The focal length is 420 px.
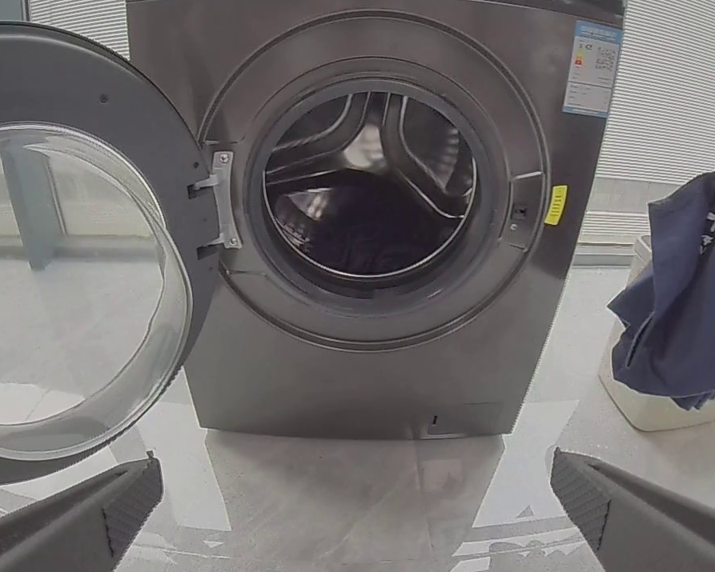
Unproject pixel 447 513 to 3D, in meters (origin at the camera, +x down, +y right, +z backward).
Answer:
(0.374, 0.147, -0.634)

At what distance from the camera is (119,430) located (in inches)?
13.53

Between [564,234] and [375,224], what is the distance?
1.156 feet

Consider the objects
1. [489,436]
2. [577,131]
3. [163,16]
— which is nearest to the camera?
[163,16]

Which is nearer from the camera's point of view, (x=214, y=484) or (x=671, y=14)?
(x=214, y=484)

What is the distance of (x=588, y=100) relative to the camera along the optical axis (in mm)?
432

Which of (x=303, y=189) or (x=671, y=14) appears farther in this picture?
(x=671, y=14)

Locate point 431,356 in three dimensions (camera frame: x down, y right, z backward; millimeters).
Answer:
(109, 113, -637)

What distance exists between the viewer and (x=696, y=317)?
0.36 m

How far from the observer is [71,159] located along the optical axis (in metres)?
0.29

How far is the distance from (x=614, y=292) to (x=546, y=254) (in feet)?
3.00

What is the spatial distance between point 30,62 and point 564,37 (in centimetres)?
52.8

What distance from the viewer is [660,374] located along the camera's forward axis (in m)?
0.40

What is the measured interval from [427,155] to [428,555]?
66.5 cm

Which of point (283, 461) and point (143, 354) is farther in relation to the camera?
point (283, 461)

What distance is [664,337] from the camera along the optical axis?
0.40 meters

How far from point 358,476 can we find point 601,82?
27.42 inches

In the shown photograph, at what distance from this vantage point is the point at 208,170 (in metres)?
0.48

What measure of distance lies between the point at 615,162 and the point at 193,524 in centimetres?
157.1

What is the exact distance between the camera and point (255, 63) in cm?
41.7

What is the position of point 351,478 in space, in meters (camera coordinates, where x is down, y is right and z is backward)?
(0.333, -0.009, -0.689)

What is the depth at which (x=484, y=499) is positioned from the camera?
65.6 centimetres

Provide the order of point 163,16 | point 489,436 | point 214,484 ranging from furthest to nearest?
point 489,436 → point 214,484 → point 163,16
